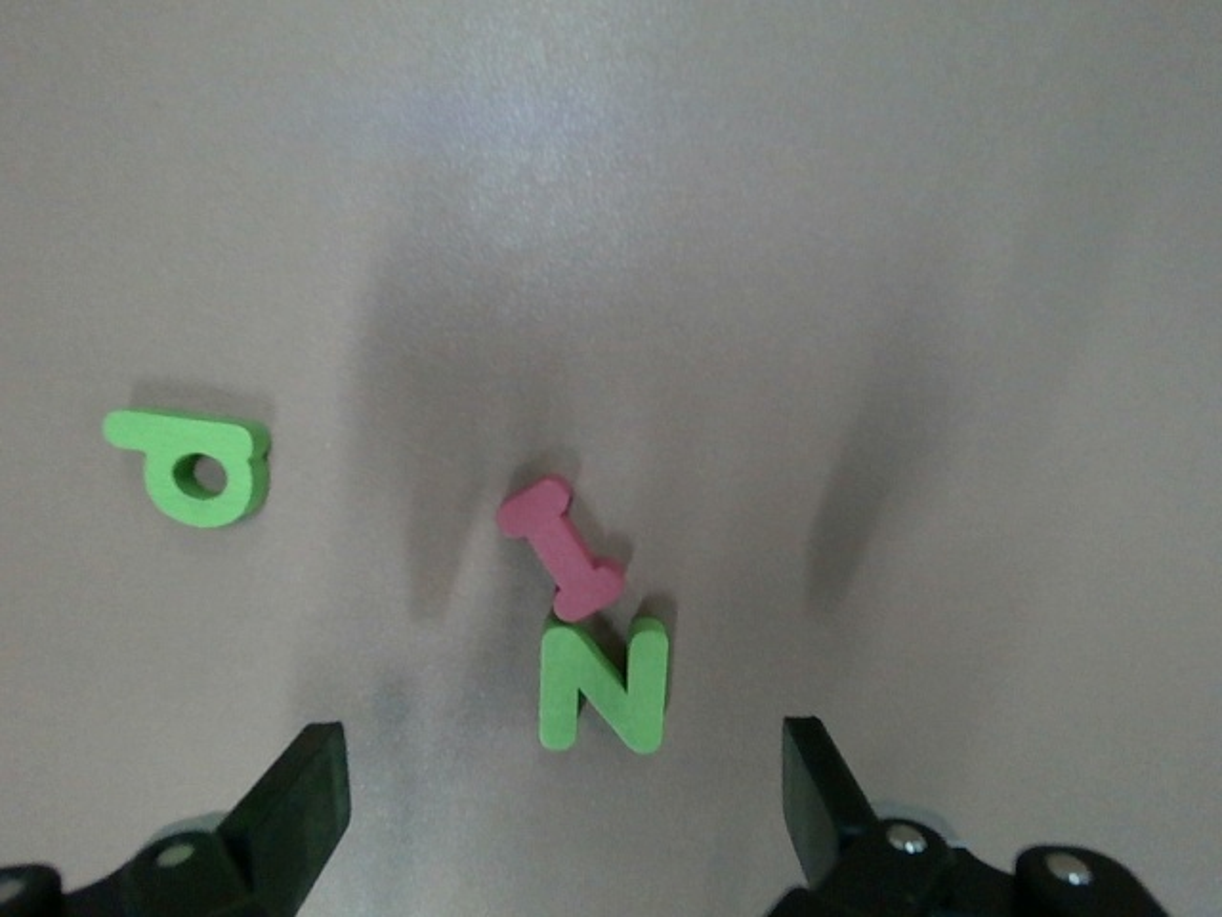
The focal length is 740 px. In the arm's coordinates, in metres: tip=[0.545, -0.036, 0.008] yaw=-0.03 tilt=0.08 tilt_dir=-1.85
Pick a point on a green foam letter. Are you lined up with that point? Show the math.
Green foam letter: at (575, 669)
Going straight down, the gripper lands at: (569, 710)
Gap right in the picture ~ 0.002 m
Gap up in the picture ~ 0.011 m
Picture right, in the arm's axes = (cos(yaw), sin(yaw)) = (cos(-0.03), sin(-0.03)) = (1.000, -0.030)
Picture up, in the arm's axes = (-sin(yaw), cos(yaw)) = (0.030, 1.000)
Move = gap right * picture right + gap up * picture up = 0.002 * (1.000, -0.030) + 0.011 * (0.030, 1.000) = (0.002, 0.011) m
Goal = tip + move = (0.545, -0.036) + (0.002, 0.011) = (0.547, -0.025) m
Distance to move = sqrt(0.002**2 + 0.011**2) = 0.011 m
Lined up (within 0.02 m)? 0.011 < 0.02, so yes
